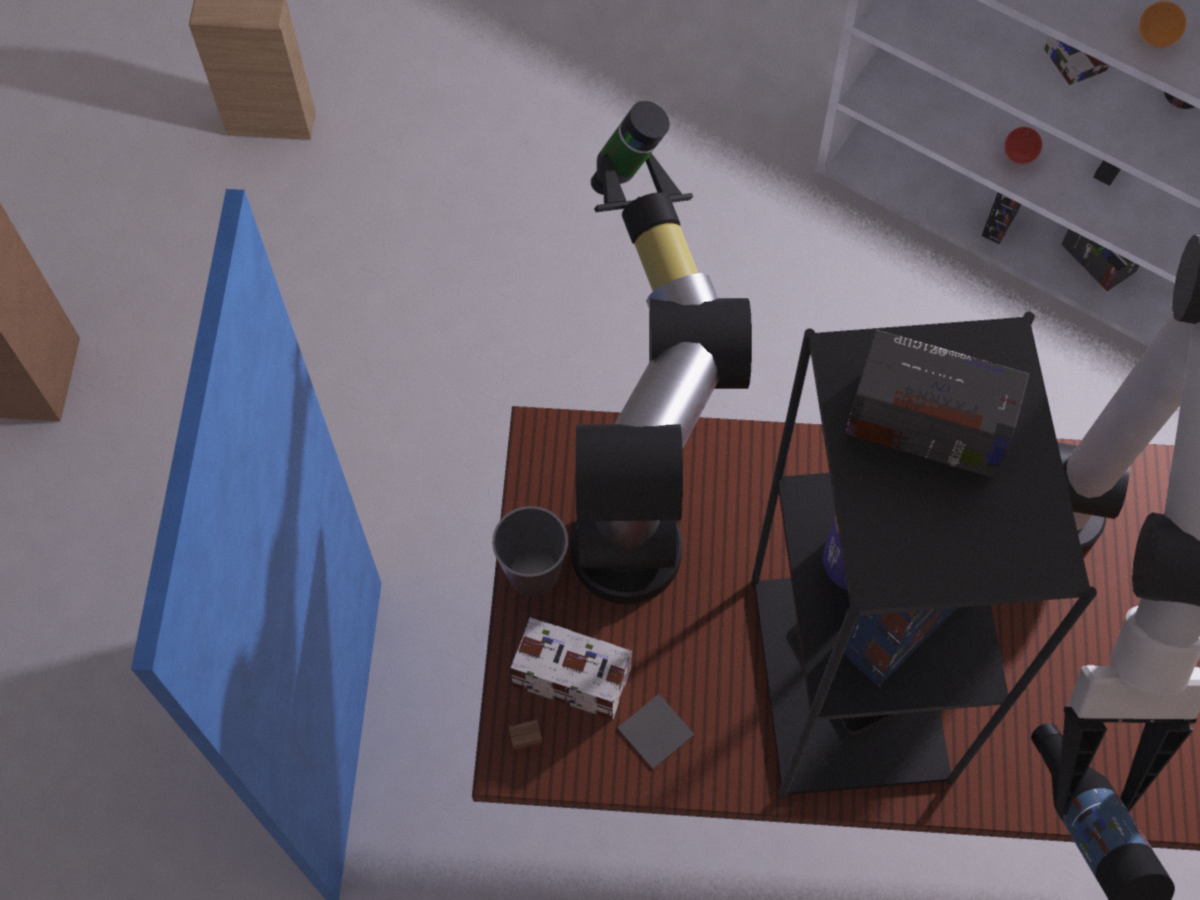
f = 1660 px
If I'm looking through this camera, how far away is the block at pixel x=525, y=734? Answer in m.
1.95 meters
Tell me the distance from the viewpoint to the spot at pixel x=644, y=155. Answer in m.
1.95 meters
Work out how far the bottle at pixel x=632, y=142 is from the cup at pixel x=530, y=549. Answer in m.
0.51 meters
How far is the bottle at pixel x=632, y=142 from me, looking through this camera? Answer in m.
1.93 meters
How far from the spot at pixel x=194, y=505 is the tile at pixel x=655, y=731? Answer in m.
0.63 meters
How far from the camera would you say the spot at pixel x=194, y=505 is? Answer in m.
1.64 meters
